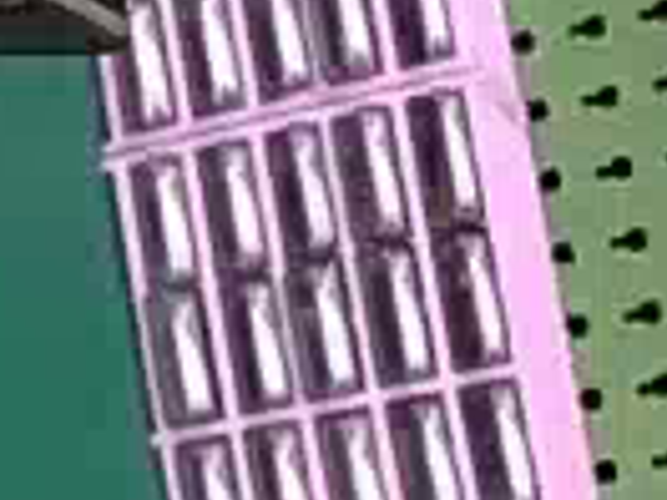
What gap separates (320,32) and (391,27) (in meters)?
0.041

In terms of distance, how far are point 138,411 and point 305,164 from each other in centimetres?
16.8

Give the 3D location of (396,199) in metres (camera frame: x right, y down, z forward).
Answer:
(0.036, -0.027, 0.608)

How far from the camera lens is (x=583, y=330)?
2.390 feet

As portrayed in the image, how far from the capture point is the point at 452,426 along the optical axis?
0.591 metres

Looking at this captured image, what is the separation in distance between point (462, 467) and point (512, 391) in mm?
49

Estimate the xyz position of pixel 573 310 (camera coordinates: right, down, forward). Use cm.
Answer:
(16.1, 4.1, 72.3)

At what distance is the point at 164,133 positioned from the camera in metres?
0.667

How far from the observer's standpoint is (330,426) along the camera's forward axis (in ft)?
2.023

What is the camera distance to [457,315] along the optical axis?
59.8 cm

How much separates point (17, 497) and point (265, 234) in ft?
0.616

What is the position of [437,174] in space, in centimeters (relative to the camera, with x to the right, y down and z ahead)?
(5.8, -4.1, 60.7)

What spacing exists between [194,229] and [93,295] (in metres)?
0.064

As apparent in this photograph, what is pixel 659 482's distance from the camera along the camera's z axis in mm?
694

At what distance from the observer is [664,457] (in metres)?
0.712

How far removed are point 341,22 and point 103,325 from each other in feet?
0.696

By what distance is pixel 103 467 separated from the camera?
0.609m

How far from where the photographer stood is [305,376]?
0.623m
